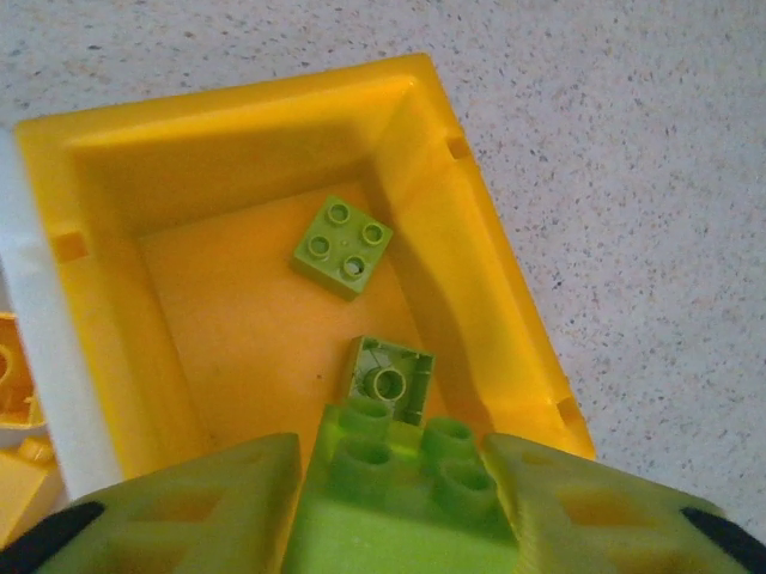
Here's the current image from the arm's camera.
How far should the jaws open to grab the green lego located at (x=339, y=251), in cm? 3.0 cm.
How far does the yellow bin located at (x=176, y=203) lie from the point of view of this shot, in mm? 168 mm.
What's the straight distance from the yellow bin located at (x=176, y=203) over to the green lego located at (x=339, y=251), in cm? 6.3 cm.
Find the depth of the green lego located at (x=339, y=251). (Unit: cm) 18.8 cm.
